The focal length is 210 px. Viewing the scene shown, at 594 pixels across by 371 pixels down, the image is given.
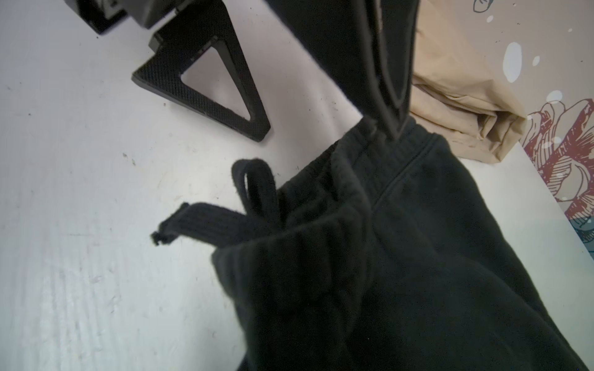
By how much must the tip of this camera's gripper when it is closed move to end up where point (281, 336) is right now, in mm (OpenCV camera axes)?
(-3, -5, -29)

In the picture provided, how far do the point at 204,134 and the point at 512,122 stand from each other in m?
0.37

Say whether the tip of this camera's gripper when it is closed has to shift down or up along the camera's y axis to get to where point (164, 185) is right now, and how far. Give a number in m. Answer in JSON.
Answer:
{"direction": "up", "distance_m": 0.049}

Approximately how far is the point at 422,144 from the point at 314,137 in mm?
89

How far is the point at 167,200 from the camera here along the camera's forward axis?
13.0 cm

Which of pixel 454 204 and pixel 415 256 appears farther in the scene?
pixel 454 204

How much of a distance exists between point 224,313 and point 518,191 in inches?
17.22

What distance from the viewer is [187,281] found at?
0.393 ft

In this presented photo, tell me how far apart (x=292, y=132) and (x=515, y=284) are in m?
0.19

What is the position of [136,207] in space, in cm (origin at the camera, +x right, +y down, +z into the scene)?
(-9.4, 1.4, 12.3)

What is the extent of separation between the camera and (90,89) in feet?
0.45

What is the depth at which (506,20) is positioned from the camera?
1.287ft

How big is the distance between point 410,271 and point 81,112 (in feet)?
0.71

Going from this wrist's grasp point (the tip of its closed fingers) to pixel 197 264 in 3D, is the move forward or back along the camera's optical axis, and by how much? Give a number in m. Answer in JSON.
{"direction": "forward", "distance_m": 0.030}

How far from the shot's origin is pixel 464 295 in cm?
11.6

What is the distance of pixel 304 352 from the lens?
61 mm

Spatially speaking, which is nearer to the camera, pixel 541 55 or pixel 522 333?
pixel 522 333

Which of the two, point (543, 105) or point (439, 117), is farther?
point (543, 105)

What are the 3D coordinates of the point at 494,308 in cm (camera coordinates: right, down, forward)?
(11.2, 6.7, 11.7)

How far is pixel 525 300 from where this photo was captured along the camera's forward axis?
0.13 metres

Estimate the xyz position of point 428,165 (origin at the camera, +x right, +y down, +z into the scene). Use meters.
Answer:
(0.088, -0.010, 0.139)

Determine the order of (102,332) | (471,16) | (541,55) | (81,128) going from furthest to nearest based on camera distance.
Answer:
(471,16)
(541,55)
(81,128)
(102,332)

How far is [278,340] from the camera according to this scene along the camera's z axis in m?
0.06

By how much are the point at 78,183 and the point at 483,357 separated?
0.765 feet

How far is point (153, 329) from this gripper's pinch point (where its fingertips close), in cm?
7.7

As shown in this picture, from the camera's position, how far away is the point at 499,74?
410 millimetres

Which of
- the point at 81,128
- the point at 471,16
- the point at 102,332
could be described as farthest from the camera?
the point at 471,16
